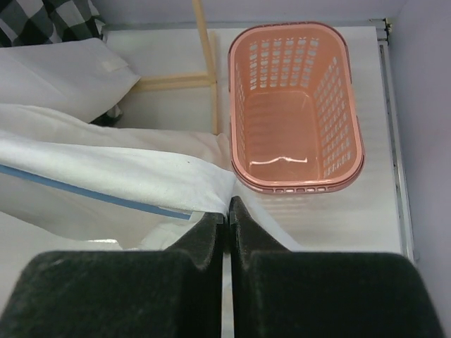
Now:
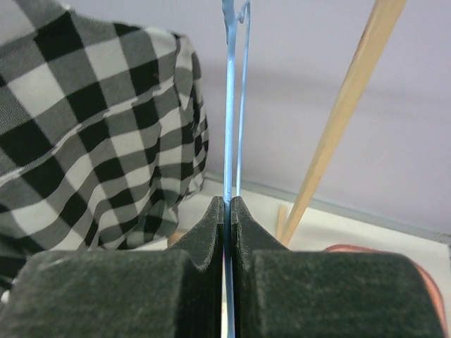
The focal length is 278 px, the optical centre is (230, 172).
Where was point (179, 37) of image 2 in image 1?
out of view
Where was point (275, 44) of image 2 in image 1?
out of view
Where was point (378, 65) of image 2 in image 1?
out of view
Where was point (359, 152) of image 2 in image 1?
out of view
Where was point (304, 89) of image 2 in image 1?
out of view
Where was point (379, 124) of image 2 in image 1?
out of view
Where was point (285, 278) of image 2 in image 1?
on the gripper
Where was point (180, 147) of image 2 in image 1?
out of view
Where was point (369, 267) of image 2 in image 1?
on the gripper
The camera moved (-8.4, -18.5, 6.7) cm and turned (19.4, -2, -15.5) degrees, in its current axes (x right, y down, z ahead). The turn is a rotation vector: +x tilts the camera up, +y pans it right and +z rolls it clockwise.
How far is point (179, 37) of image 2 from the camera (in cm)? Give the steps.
Same point in image 1: out of view, so can't triangulate
Depth by eye ≈ 37.6 cm
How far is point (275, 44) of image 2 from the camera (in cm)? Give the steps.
Same point in image 1: out of view, so can't triangulate
Depth by eye ≈ 44.8 cm
